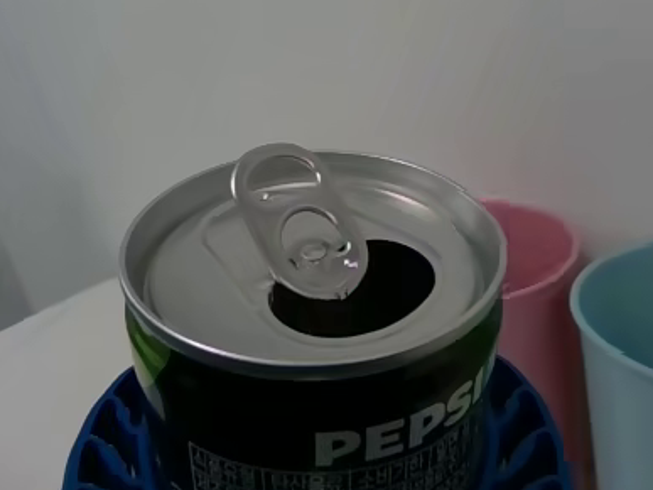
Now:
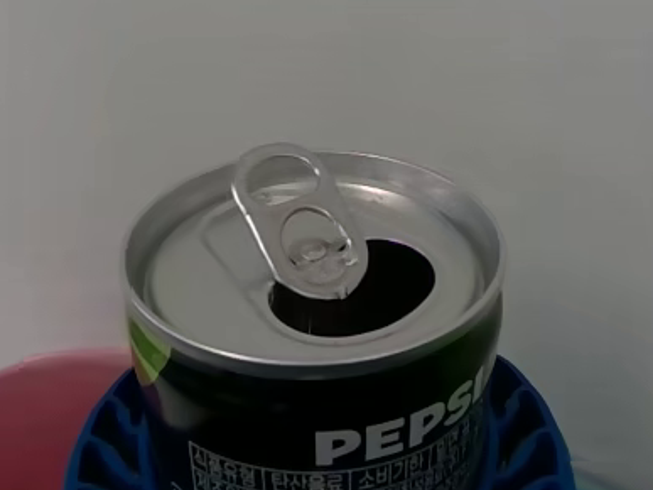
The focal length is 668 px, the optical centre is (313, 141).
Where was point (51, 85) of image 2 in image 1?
[496, 25]
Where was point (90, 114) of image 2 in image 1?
[519, 41]
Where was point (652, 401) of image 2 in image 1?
out of view
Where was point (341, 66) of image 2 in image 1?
out of view
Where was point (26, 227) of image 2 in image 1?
[449, 119]
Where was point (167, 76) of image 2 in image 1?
[579, 15]
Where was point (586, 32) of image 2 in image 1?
out of view
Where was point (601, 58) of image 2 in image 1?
out of view
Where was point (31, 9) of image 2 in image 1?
out of view
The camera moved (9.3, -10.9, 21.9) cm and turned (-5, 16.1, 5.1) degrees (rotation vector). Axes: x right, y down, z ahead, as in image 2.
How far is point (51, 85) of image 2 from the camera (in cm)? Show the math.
In image 1: (496, 25)
Lens distortion: small
Corrected for the turn = (496, 25) rotated by (5, -16.1, -5.1) degrees = (292, -39)
Parallax in x = 292 - 51 = 241 px
Pixels from centre = 292 - 313 = -21 px
Depth = (focal length * move right - pixels from centre * move ahead) / parallax = (668 * 9.3 - (-21) * 21.9) / 241 = (6212.4 - (-459.9)) / 241 = 6672.3 / 241 = 27.7 cm
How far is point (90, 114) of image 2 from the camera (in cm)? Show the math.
In image 1: (519, 41)
Lens distortion: small
Corrected for the turn = (519, 41) rotated by (5, -16.1, -5.1) degrees = (315, -24)
Parallax in x = 315 - 90 = 225 px
Pixels from centre = 315 - 313 = 2 px
Depth = (focal length * move right - pixels from centre * move ahead) / parallax = (668 * 9.3 - 2 * 21.9) / 225 = (6212.4 - 43.8) / 225 = 6168.6 / 225 = 27.4 cm
